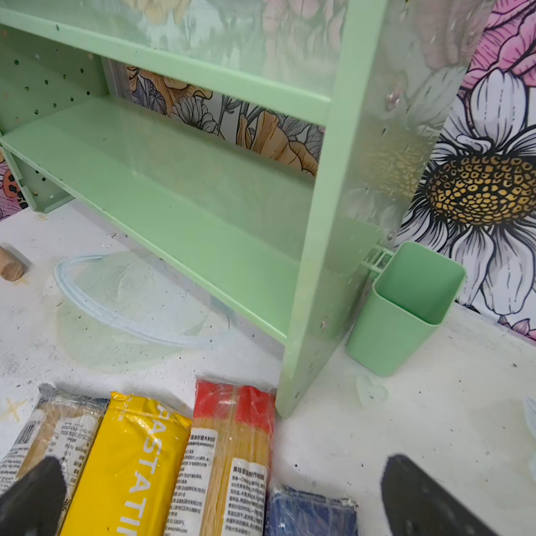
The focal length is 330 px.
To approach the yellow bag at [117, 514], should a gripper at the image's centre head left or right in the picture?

Left.

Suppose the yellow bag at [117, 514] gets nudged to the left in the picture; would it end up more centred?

No.

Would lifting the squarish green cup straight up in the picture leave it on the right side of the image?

Yes.

